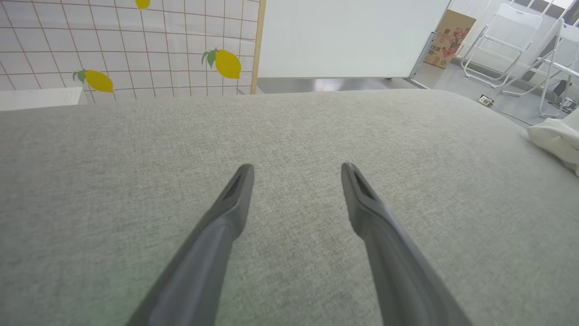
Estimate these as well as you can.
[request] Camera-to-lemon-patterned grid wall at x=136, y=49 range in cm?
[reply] About 52.4cm
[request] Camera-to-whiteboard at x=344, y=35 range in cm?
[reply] About 97.1cm
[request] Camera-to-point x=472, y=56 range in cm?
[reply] About 222.1cm
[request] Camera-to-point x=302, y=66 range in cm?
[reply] About 97.2cm
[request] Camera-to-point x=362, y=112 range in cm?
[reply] About 26.8cm
